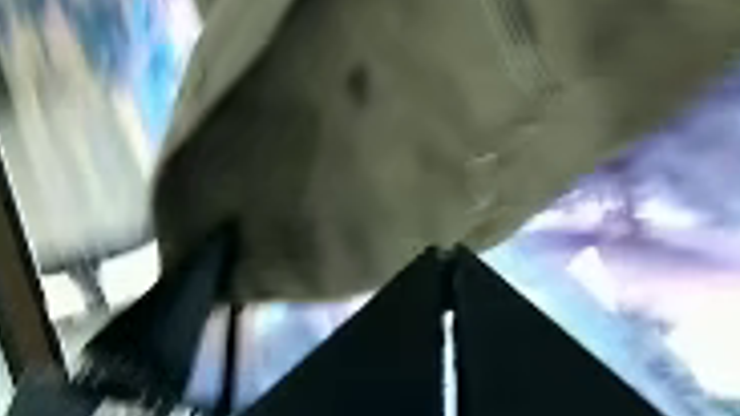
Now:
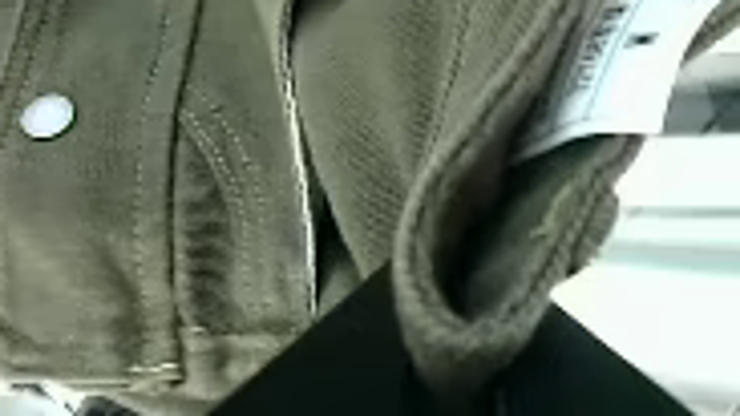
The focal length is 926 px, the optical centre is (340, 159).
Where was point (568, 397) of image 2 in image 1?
on the gripper
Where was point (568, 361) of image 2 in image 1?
on the gripper
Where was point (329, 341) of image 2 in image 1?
on the gripper
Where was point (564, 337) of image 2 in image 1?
on the gripper
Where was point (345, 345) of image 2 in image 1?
on the gripper
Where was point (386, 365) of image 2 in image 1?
on the gripper
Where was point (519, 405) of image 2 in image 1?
on the gripper
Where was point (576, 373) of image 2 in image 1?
on the gripper
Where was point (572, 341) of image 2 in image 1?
on the gripper
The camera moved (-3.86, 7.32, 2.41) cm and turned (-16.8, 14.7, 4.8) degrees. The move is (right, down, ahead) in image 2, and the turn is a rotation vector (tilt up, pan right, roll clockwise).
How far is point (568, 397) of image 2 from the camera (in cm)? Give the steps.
Same point in image 1: it moves with the camera, so can't triangulate
Depth ~ 10.9 cm
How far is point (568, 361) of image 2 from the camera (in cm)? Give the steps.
Same point in image 1: it moves with the camera, so can't triangulate
Depth ~ 11.8 cm
